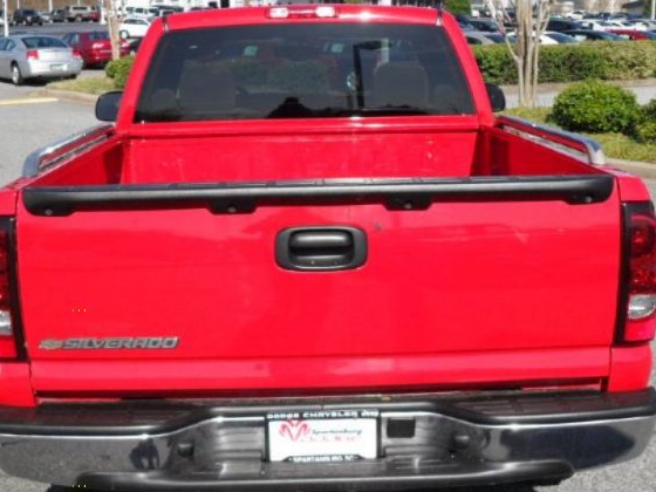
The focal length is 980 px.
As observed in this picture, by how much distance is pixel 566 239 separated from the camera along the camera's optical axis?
9.61ft

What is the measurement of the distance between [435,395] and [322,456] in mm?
403

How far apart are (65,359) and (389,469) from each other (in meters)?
1.04

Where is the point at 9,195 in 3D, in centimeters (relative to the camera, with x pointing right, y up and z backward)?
(-96, 15, -295)

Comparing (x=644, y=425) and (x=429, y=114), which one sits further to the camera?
(x=429, y=114)

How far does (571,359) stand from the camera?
10.0ft

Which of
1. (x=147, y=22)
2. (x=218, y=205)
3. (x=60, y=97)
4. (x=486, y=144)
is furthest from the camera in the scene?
(x=147, y=22)

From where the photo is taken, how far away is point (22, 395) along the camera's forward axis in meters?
3.02

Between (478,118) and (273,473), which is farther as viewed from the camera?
(478,118)

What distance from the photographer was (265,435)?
295 centimetres

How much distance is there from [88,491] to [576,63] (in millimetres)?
23188

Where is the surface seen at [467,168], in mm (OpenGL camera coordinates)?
(680, 379, -4787)

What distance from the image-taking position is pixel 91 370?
2981 mm

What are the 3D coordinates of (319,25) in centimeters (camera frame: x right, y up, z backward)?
(-4, 109, -483)

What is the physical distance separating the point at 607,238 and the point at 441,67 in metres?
2.15

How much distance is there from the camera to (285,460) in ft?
9.72

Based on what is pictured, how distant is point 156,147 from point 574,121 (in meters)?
10.3

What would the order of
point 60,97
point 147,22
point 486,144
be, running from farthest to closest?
1. point 147,22
2. point 60,97
3. point 486,144

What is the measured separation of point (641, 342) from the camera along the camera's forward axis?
3093 millimetres

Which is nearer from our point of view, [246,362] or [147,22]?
[246,362]

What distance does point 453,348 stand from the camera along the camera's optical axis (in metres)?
3.02

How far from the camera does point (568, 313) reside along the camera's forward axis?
3.00m

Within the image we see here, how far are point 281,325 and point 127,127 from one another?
209 centimetres
